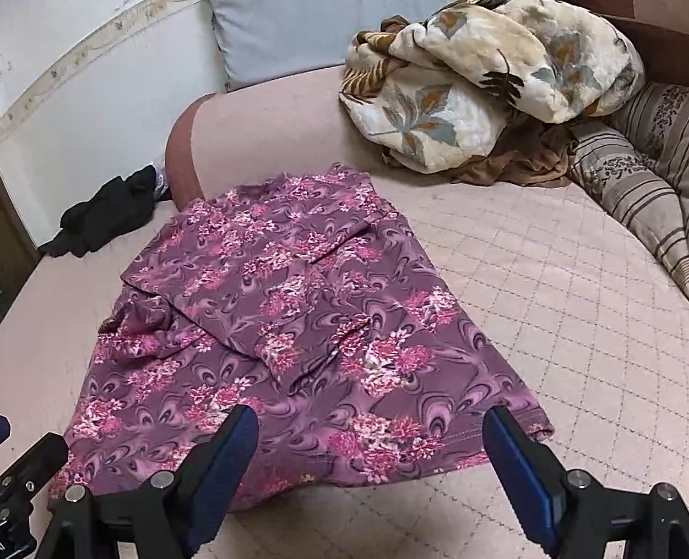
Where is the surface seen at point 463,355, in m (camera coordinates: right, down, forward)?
(0.091, 0.058, 0.243)

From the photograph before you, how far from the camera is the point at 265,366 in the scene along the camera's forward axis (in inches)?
11.25

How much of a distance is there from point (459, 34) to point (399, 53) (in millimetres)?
111

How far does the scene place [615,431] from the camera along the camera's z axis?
0.541 feet

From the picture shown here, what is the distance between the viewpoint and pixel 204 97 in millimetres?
749

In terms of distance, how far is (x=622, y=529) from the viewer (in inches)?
1.60

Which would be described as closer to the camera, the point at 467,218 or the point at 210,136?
the point at 467,218

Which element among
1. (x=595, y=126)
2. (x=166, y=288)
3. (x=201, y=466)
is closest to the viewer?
(x=201, y=466)

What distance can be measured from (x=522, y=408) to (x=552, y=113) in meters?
0.397

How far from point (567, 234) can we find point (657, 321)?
16.8cm

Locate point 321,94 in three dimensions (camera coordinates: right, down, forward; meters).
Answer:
(-0.051, -0.365, 0.592)

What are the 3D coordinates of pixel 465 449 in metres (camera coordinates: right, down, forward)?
(0.076, 0.106, 0.183)

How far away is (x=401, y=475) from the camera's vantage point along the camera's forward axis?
182mm

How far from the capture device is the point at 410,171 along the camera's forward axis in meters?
0.575

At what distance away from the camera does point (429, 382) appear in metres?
0.229

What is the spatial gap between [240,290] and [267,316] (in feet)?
0.203

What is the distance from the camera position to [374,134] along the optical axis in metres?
0.527

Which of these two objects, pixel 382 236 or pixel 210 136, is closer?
pixel 382 236

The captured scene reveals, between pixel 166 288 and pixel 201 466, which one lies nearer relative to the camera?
pixel 201 466

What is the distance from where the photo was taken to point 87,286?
1.594ft

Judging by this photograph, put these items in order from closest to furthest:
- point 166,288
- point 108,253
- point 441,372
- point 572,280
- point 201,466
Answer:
1. point 201,466
2. point 441,372
3. point 572,280
4. point 166,288
5. point 108,253

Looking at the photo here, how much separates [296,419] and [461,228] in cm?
30.4

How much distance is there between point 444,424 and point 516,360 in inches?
3.53
